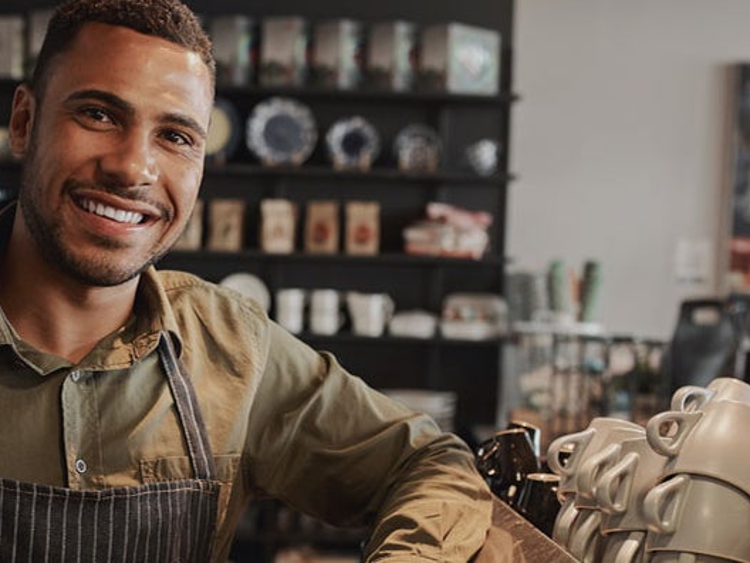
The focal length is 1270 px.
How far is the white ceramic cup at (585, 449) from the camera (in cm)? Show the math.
Endpoints: (551, 471), (633, 422)
True size ~ 10.2 cm
Size in the image = sqrt((633 - 551)**2 + (471 - 422)**2) = 96 px
Distance = focal length * true size / size in the image = 1270 * 10.2 / 96 = 134.9 cm
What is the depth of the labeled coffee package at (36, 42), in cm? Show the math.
Endpoints: (50, 8), (28, 71)
True size ~ 29.3 cm
Size in the image = sqrt((50 - 28)**2 + (71 - 8)**2) = 67 px
Distance = focal length * true size / size in the image = 1270 * 29.3 / 67 = 555.4 cm
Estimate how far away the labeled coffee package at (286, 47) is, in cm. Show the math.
Endpoints: (282, 15), (282, 87)
True size ~ 31.5 cm
Size in the image = 87 - 15 = 72 px
Distance = focal length * true size / size in the image = 1270 * 31.5 / 72 = 555.6 cm
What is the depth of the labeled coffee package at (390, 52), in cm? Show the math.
Endpoints: (391, 20), (390, 91)
True size ~ 31.1 cm
Size in the image = sqrt((391 - 390)**2 + (91 - 20)**2) = 71 px
Distance = focal length * true size / size in the image = 1270 * 31.1 / 71 = 556.3 cm
